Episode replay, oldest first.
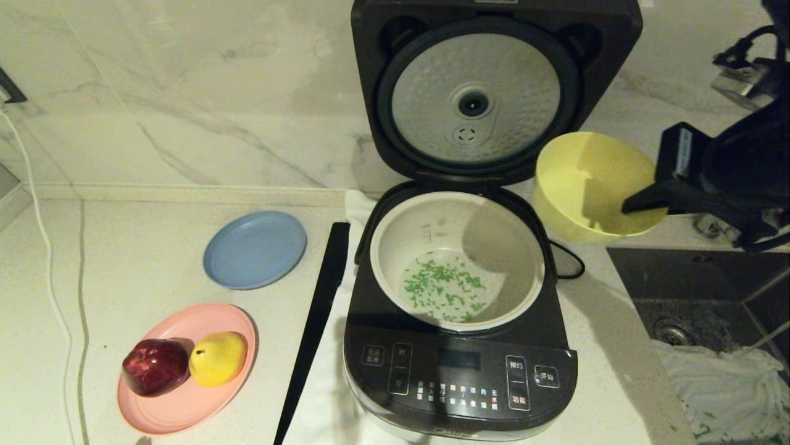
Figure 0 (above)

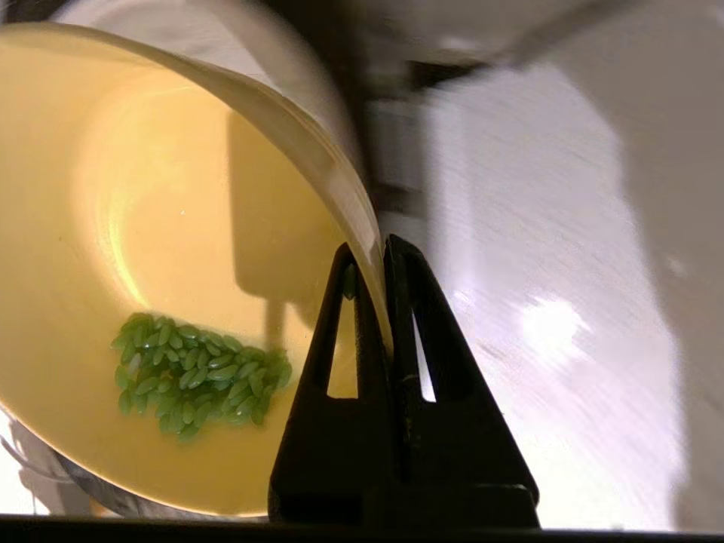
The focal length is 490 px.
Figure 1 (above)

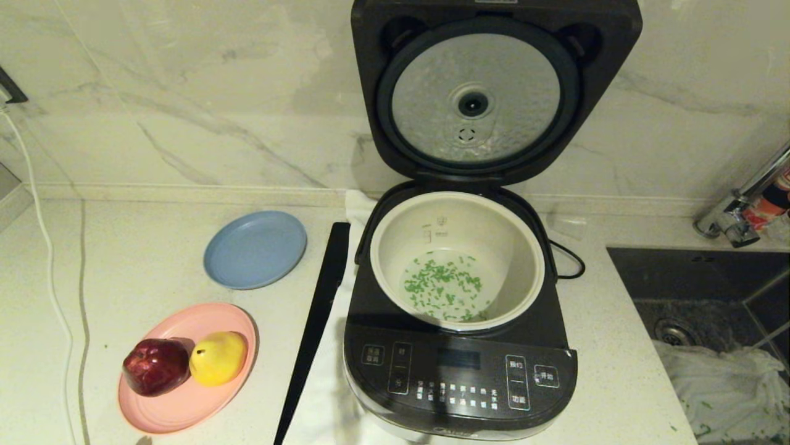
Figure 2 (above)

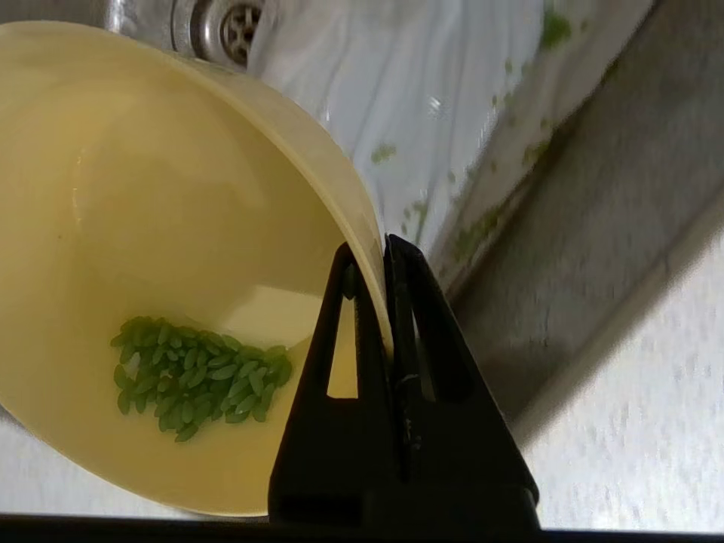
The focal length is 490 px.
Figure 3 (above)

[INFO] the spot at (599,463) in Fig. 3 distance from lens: 9.2 in
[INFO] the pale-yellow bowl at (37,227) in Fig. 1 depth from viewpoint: 6.3 in
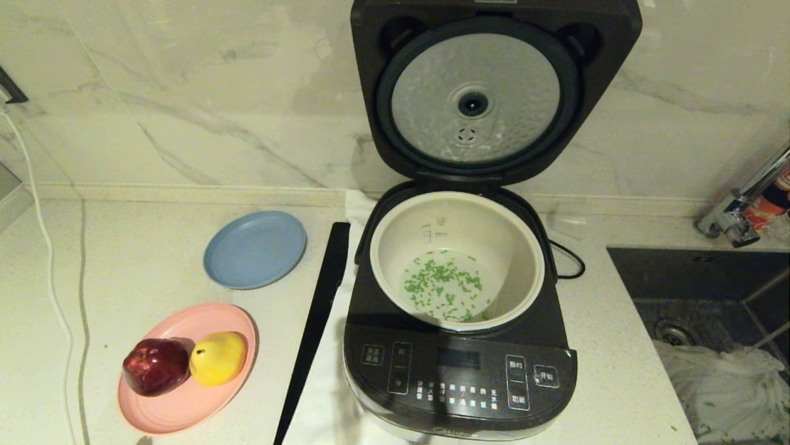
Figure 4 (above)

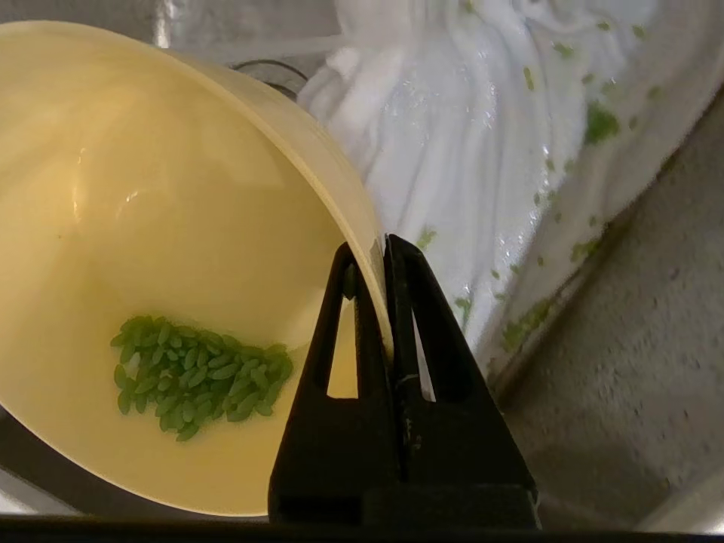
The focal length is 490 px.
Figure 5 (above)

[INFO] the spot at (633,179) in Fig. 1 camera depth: 14.0 in
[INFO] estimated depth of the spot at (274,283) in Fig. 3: 6.9 in
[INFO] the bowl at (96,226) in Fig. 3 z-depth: 7.0 in
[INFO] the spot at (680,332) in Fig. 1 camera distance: 14.4 in
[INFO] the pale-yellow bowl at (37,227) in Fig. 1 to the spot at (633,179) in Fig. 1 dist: 14.3 in
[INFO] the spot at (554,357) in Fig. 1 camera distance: 15.7 in
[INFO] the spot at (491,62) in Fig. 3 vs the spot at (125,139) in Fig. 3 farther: The spot at (491,62) in Fig. 3
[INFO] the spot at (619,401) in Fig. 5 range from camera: 10.4 in
